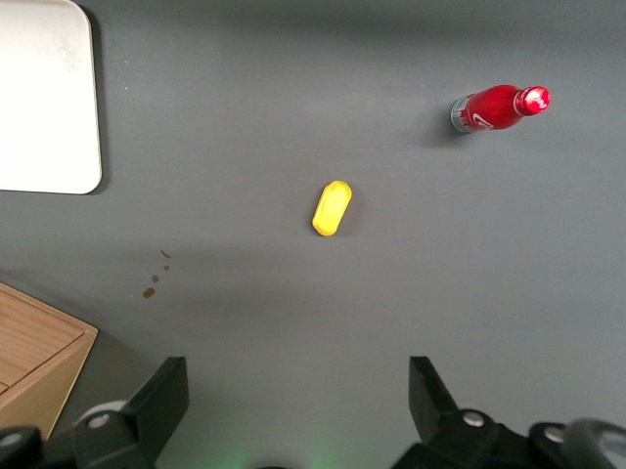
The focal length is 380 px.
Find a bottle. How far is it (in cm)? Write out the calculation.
Position in the image: (496, 107)
Opposite edges: (494, 87), (507, 127)
Apparent span = sqrt((507 - 494)**2 + (127 - 87)**2) = 42 px
Physical span ~ 5.0 cm
Depth = focal length * physical span / apparent span = 380 * 5.0 / 42 = 45.2 cm
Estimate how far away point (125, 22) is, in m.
0.523
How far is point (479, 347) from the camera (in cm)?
63.0
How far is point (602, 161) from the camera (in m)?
0.566
